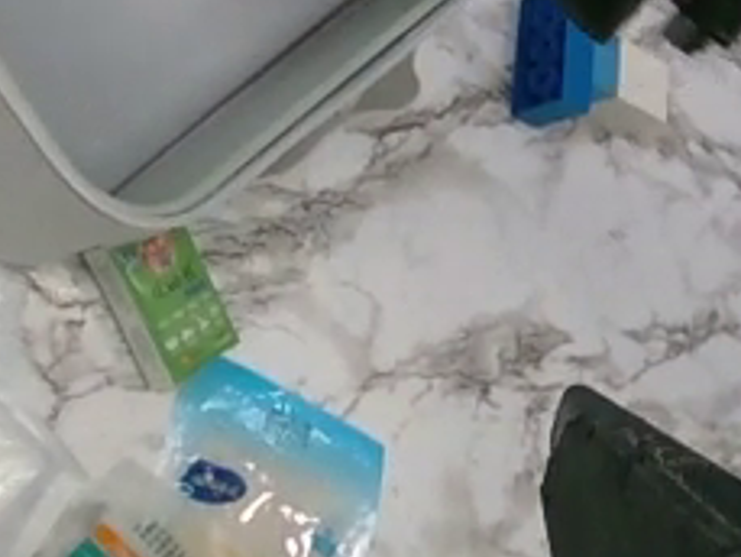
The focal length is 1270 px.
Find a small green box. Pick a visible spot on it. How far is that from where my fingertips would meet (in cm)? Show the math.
Where the fingertips would meet: at (181, 415), depth ≈ 14.9 cm
Small green box: at (166, 302), depth ≈ 45.3 cm
Forward = object depth - fingertip depth = 45.3 - 14.9 = 30.4 cm
Right of the fingertips ≈ -1.8 cm
Down from the fingertips ≈ -0.2 cm
Straight-line distance = sqrt(forward^2 + right^2 + down^2) = sqrt(30.4^2 + (-1.8)^2 + (-0.2)^2) = 30.5 cm
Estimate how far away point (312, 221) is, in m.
0.521
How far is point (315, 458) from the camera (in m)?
0.489
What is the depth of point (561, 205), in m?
0.617
